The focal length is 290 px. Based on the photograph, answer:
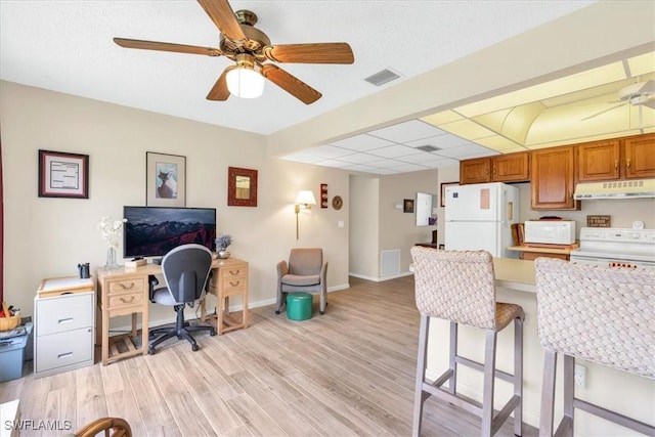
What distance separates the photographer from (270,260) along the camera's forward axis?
4.49 metres

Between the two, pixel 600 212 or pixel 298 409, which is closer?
pixel 298 409

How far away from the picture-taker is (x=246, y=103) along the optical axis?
3152mm

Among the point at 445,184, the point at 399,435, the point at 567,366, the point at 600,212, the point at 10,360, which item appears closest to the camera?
the point at 567,366

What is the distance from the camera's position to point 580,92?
3.11 m

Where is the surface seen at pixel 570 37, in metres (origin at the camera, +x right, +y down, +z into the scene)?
(1.45, -1.08, 1.72)

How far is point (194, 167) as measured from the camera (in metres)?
3.74

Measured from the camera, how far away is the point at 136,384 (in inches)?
90.1

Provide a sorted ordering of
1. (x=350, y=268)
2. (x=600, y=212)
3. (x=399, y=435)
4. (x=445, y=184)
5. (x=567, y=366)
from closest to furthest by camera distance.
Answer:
(x=567, y=366) < (x=399, y=435) < (x=600, y=212) < (x=445, y=184) < (x=350, y=268)

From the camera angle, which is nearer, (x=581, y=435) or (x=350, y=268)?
(x=581, y=435)

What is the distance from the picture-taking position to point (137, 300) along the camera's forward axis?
2766 mm

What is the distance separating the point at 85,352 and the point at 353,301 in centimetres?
333

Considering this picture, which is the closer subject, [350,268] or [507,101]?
[507,101]

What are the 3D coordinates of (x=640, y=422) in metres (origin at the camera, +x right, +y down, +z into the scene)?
(1.44, 0.94, 1.33)

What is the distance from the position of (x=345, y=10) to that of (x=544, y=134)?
11.6ft

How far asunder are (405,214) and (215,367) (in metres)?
5.30

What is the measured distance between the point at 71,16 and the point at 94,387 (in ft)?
8.60

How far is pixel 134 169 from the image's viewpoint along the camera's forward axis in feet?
10.9

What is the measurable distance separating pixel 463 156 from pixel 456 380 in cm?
329

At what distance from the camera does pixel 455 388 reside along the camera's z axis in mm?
2053

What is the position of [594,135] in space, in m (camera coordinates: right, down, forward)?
(3.31, -1.03, 3.57)

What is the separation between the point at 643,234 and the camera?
3.29m

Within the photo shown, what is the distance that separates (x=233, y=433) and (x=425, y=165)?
15.0ft
